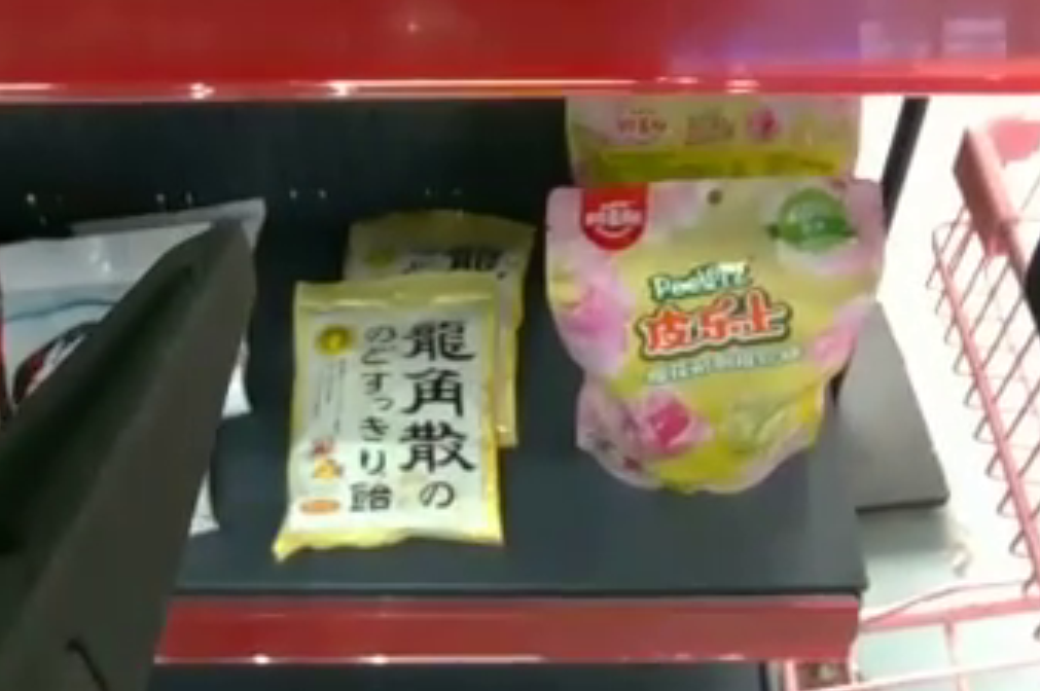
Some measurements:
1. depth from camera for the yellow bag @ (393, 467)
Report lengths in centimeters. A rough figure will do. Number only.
61
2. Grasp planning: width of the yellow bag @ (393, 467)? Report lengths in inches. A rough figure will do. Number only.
5
